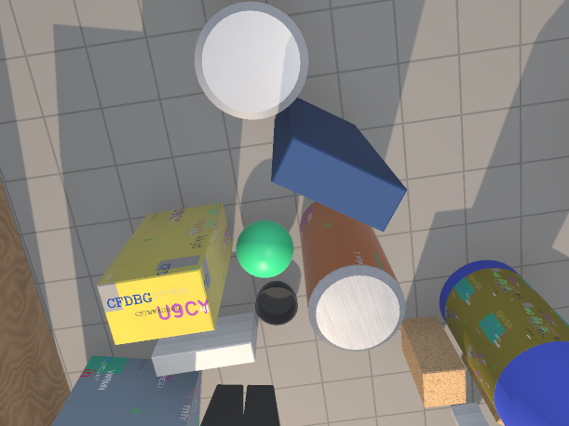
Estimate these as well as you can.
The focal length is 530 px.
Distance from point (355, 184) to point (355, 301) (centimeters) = 8.2
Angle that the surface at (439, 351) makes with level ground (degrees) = 90
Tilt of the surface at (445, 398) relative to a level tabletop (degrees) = 0
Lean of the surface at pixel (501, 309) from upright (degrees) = 0
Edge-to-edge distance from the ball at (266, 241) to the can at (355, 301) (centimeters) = 0.6
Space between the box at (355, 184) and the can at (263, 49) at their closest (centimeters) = 0.7
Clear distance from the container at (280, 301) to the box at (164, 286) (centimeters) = 3.8
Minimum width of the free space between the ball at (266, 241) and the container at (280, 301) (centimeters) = 1.4
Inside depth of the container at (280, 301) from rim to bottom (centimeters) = 1.3
